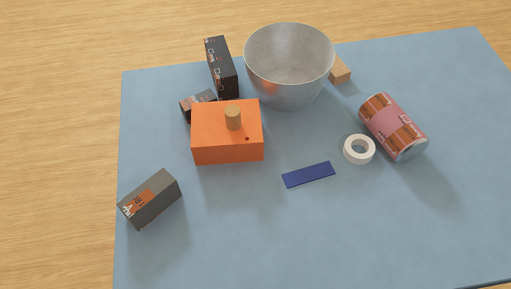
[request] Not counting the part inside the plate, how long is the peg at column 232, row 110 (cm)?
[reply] Approximately 4.0 centimeters
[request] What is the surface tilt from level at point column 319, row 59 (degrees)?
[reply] Approximately 76 deg
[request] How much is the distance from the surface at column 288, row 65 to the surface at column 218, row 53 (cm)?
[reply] Approximately 15.5 centimeters
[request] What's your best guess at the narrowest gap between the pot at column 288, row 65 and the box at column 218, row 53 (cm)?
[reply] Approximately 1.8 centimeters
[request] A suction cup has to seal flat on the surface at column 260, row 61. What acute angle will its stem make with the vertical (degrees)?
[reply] Approximately 74 deg
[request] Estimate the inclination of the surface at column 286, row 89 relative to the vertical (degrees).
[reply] Approximately 5 deg
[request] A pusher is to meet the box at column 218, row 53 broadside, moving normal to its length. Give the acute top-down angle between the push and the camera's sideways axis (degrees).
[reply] Approximately 14 deg
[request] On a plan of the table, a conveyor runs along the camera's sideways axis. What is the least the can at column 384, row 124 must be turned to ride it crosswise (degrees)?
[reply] Approximately 24 deg
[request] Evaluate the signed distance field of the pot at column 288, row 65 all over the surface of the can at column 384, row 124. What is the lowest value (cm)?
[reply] Approximately 7.7 centimeters
